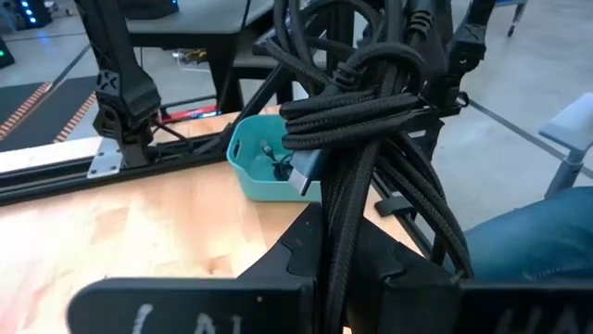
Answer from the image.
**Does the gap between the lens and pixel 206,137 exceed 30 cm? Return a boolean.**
true

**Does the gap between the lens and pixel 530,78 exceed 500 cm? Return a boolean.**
false

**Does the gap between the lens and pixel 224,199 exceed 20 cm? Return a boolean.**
true

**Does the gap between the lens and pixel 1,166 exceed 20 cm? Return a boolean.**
true

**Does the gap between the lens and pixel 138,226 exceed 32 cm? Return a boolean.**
true

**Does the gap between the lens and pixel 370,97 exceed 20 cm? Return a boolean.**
false

